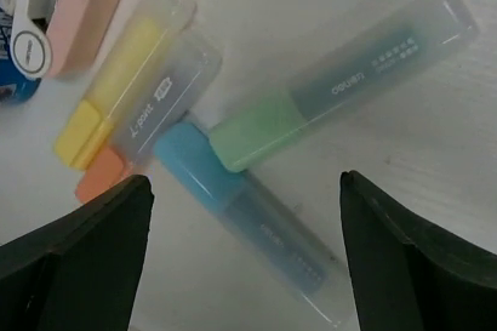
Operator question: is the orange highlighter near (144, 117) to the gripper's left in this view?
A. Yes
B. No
A.
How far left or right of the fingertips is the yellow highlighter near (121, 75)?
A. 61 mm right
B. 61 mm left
B.
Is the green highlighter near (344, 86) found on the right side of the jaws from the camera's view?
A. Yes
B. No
A.
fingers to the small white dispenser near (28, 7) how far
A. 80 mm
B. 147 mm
B.
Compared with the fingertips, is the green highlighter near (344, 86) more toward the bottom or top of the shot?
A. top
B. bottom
A.
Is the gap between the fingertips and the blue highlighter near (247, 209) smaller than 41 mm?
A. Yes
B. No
B.
